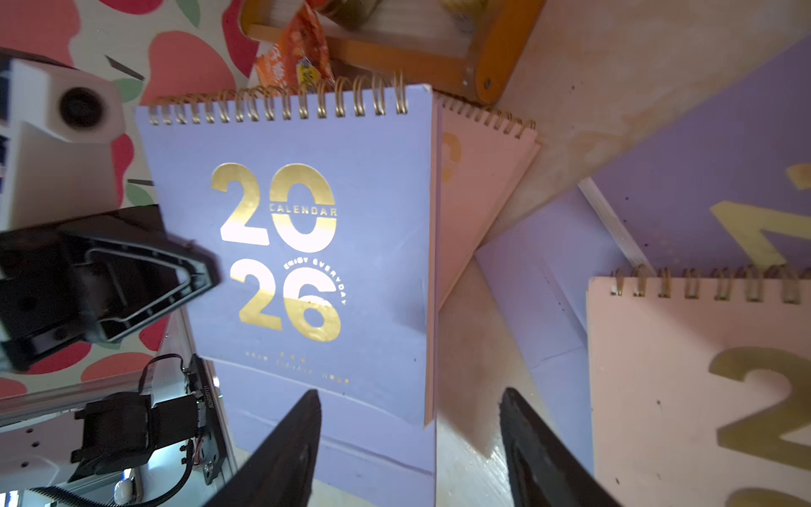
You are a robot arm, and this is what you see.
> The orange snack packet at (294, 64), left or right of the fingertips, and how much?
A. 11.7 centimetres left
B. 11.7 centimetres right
A
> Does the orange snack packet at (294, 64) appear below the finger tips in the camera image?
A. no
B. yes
A
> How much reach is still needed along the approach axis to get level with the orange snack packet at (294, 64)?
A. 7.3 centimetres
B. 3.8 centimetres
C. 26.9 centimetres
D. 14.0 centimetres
C
